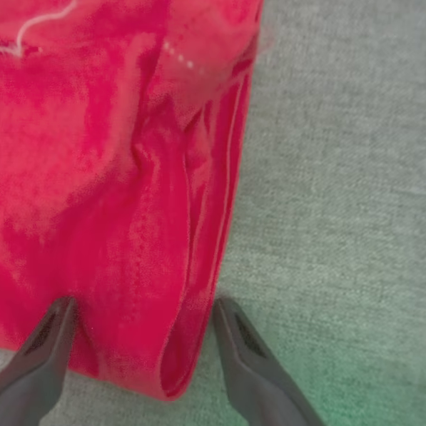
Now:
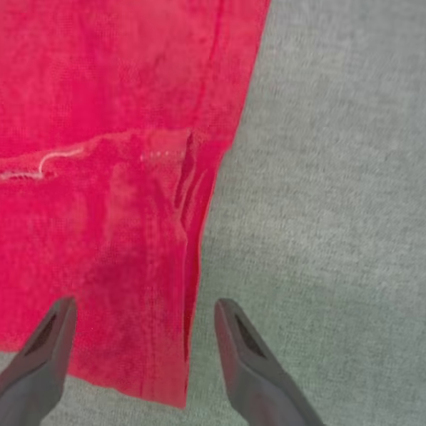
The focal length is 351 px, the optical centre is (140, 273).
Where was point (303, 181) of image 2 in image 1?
out of view
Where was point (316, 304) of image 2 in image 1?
out of view
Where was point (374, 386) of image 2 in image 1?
out of view
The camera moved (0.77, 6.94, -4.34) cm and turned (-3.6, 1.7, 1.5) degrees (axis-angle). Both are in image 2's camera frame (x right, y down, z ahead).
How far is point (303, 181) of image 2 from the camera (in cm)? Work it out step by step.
Match in image 1: out of view, so can't triangulate
Estimated depth ≈ 13.6 cm
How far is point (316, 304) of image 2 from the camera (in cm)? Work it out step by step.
Match in image 1: out of view, so can't triangulate
Estimated depth ≈ 13.7 cm
